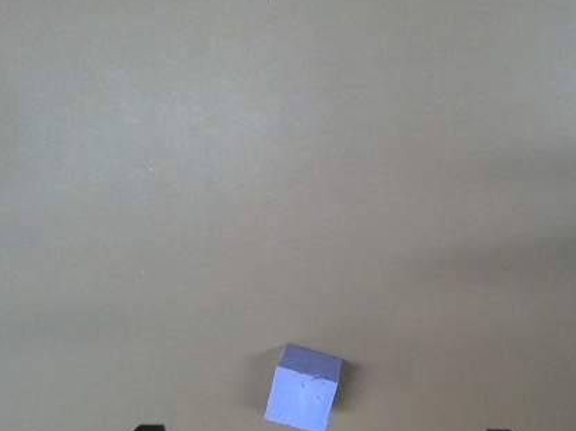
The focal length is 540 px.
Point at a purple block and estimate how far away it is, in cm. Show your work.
Pixel: (307, 374)
Endpoints: (294, 426), (313, 350)
Size in the image = √((313 − 294)² + (426 − 350)²) = 78 px
True size ≈ 7.9 cm
Distance from the camera = focal length × true size / size in the image = 540 × 7.9 / 78 = 54.7 cm
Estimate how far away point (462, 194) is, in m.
0.54
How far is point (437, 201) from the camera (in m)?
0.55
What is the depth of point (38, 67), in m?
0.52
